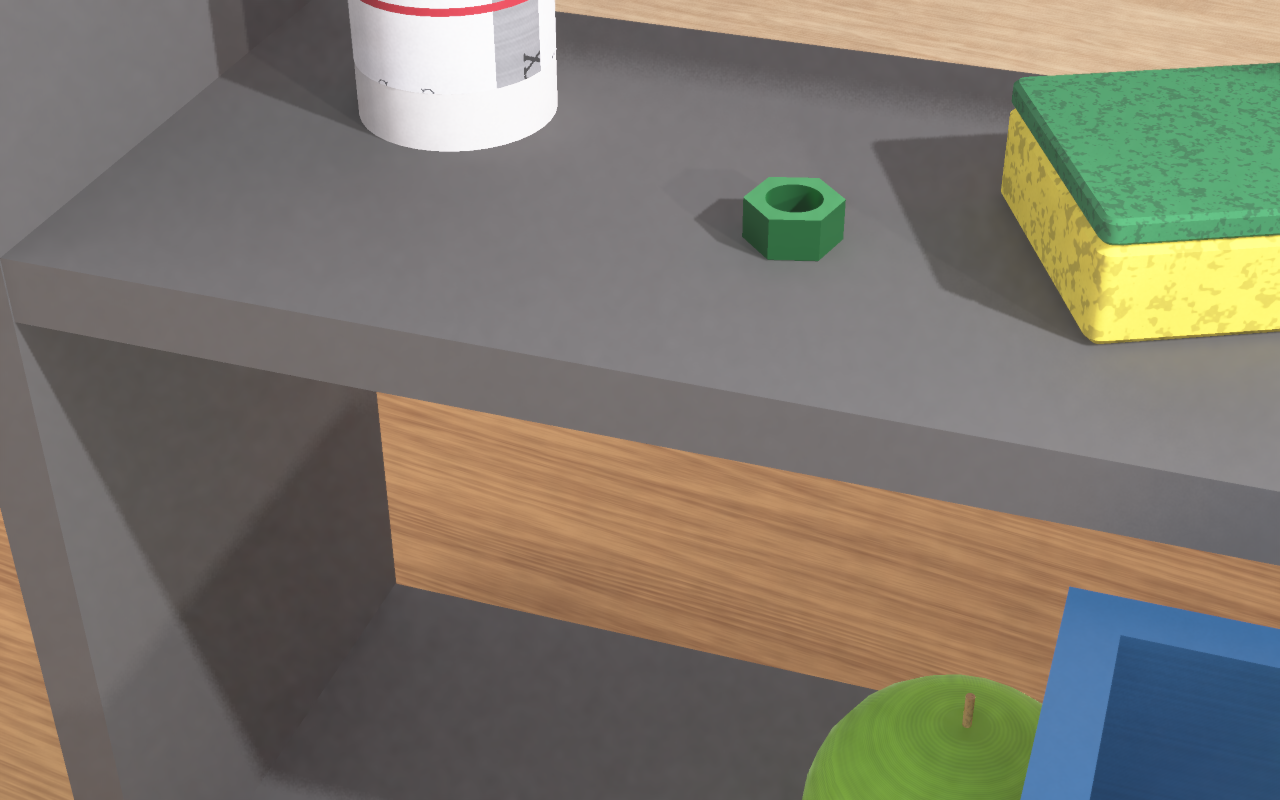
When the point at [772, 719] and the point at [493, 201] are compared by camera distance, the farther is the point at [772, 719].
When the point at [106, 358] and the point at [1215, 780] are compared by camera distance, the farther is the point at [106, 358].
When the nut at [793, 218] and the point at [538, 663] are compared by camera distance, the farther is the point at [538, 663].
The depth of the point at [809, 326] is 0.383 m.
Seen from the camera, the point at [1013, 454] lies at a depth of 0.351 m.
